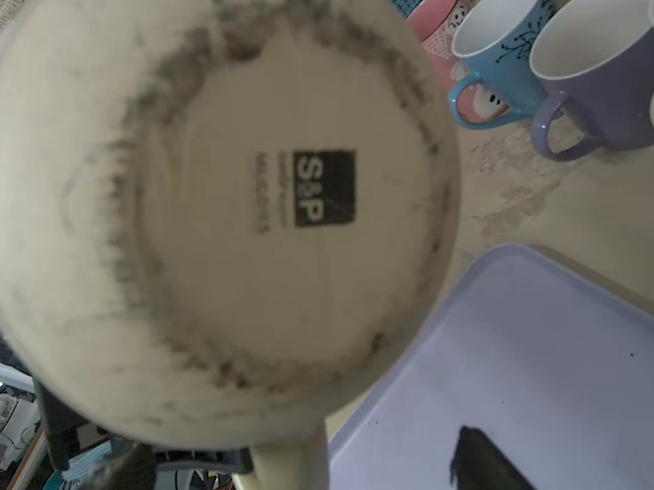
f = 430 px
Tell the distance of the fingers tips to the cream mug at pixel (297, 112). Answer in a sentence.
I'd put it at 7 cm.

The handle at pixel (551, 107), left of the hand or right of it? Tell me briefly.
Right.

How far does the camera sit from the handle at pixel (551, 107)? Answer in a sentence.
The handle at pixel (551, 107) sits about 30 cm away.

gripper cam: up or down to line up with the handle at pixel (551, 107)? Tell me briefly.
Needs to go up.

